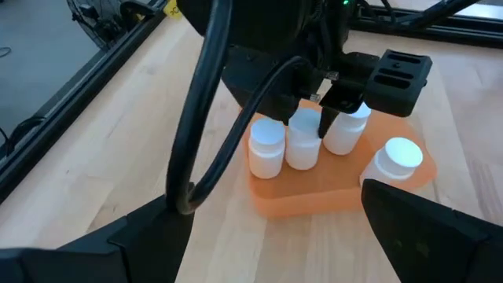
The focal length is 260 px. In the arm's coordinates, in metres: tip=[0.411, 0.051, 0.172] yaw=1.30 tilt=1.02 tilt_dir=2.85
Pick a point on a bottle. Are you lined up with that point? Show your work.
Bottle: at (266, 141)
Going straight down, the gripper lands at: (259, 276)
Error right in the image ≈ 0.005 m
Error up in the image ≈ 0.107 m
Image right, in the arm's axes = (cos(yaw), sin(yaw)) = (cos(1.30), sin(1.30)) = (0.267, 0.964)
Image up, in the arm's axes = (-sin(yaw), cos(yaw)) = (-0.964, 0.267)
Move = error right * image right + error up * image up = 0.005 * (0.267, 0.964) + 0.107 * (-0.964, 0.267) = (-0.102, 0.033) m
Target = tip + move = (0.411, 0.051) + (-0.102, 0.033) = (0.309, 0.084) m
Length of the move = sqrt((-0.102)^2 + 0.033^2) = 0.107 m
Lined up (within 0.02 m)? 0.107 >= 0.02, so no
